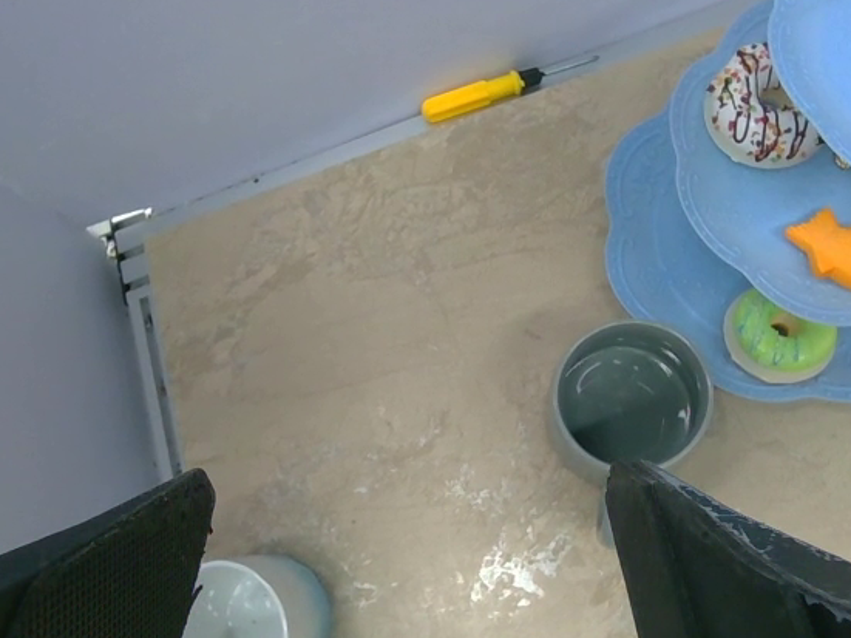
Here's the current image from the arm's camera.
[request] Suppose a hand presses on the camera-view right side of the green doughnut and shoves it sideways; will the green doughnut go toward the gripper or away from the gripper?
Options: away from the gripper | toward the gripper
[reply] toward the gripper
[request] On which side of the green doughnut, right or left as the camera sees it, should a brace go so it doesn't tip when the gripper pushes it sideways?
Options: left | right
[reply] right
